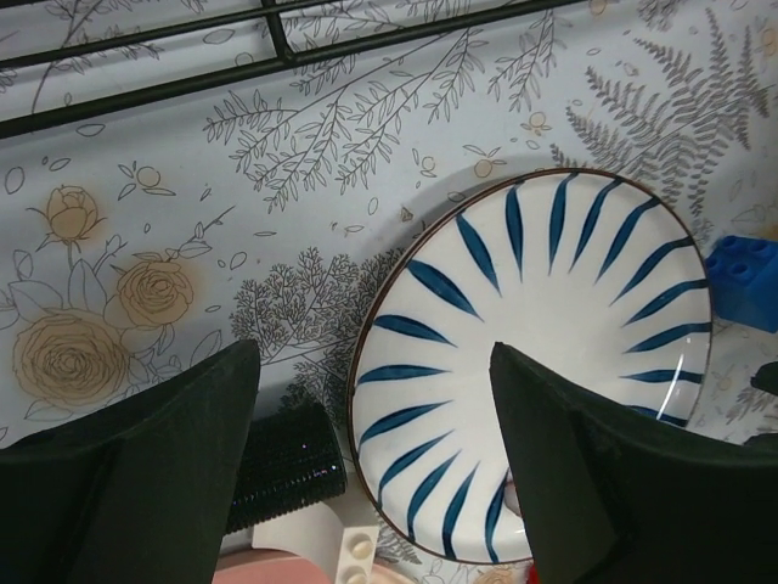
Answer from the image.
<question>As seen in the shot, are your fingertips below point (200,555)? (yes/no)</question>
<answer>No.</answer>
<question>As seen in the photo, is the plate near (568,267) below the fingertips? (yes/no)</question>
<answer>No.</answer>
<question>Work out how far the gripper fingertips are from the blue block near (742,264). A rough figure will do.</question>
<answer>The Euclidean distance from the gripper fingertips to the blue block near (742,264) is 21 centimetres.</answer>
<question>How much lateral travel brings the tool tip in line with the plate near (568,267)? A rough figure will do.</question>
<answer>Laterally, the plate near (568,267) lies away from the gripper tips by 9 centimetres to the right.</answer>
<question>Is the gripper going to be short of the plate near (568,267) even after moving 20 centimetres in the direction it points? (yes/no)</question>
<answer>no</answer>
